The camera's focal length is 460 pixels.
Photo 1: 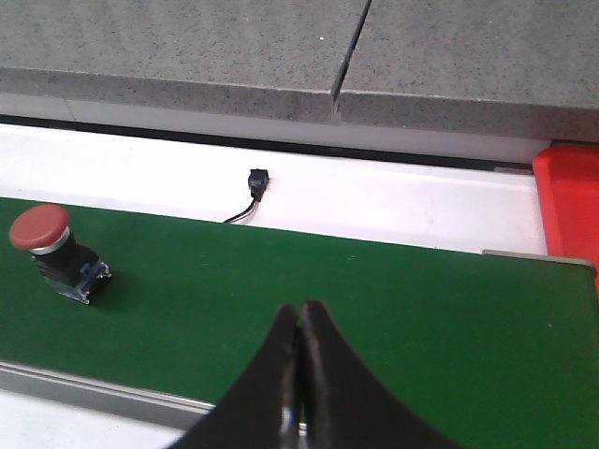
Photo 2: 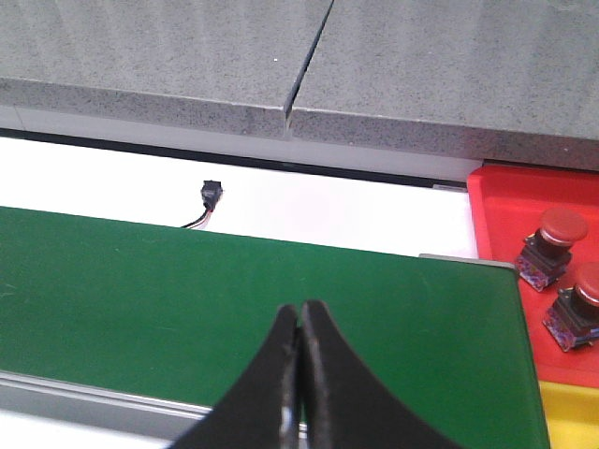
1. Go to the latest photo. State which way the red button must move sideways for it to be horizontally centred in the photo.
left
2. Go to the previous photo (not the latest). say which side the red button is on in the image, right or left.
left
